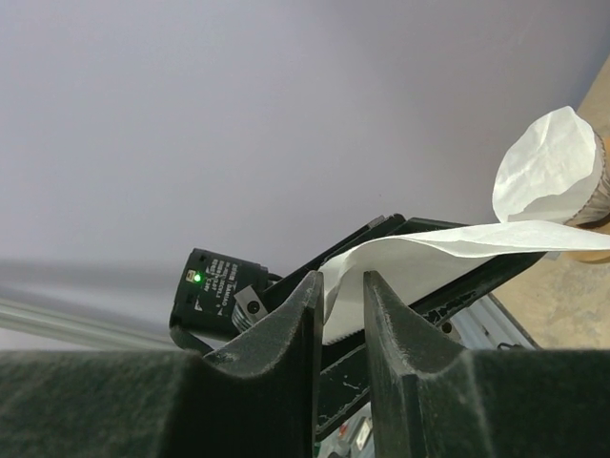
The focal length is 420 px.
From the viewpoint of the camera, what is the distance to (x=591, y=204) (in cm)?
30.5

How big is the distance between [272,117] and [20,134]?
337 millimetres

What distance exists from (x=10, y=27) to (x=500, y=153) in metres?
0.694

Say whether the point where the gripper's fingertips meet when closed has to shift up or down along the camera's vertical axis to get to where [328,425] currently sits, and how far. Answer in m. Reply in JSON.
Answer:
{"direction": "down", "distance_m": 0.067}

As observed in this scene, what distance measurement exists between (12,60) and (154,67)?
0.553 feet

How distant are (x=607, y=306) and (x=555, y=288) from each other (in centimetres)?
8.5

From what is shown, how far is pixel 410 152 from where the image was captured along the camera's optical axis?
25.08 inches

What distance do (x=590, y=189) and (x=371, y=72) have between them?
37.4cm

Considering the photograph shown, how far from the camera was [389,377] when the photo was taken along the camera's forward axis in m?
0.067

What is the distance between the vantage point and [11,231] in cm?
65.4

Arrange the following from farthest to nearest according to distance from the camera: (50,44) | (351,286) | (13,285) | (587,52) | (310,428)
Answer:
(13,285)
(587,52)
(50,44)
(351,286)
(310,428)

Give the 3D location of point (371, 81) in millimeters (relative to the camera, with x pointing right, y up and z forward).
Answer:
(97, 212, 594)

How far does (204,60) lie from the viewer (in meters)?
0.571

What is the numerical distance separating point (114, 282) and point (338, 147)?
0.421 m

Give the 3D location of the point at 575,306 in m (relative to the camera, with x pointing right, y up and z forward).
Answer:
(0.346, -0.100, 0.493)

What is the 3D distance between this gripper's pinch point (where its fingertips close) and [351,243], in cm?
6.2

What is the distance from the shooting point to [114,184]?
24.96 inches

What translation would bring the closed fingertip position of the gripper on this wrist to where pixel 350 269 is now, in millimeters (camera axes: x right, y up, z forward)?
(4, 2, 8)

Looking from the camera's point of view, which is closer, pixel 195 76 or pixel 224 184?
pixel 195 76

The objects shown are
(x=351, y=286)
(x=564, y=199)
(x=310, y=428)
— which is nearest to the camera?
(x=310, y=428)

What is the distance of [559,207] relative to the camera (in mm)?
307

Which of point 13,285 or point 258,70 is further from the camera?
point 13,285

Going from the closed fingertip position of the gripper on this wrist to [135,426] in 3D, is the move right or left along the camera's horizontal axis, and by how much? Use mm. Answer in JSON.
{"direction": "left", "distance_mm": 26}

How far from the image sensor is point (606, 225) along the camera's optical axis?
33.1 centimetres

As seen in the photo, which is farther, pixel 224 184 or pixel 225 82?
pixel 224 184

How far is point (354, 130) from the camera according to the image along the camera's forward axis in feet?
2.034

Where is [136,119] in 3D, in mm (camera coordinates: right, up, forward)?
(-230, 150, 598)
